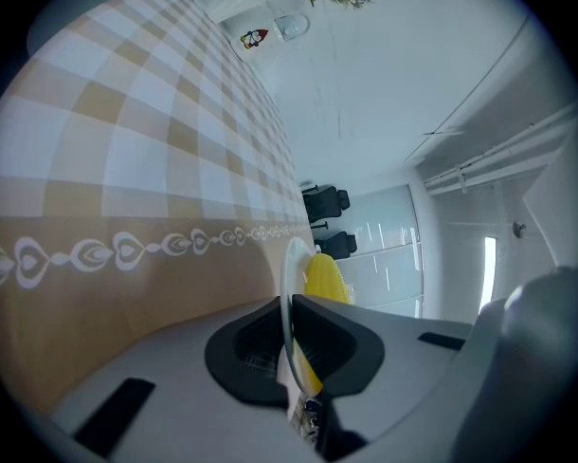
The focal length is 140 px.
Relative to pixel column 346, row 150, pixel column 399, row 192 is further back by 0.83 meters.
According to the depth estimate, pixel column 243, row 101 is 0.21 meters from the camera.
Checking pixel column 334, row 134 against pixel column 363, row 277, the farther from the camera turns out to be pixel column 363, row 277.
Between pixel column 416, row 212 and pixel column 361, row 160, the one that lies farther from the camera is pixel column 416, row 212.
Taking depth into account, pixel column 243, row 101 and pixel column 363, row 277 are 2.65 meters apart.
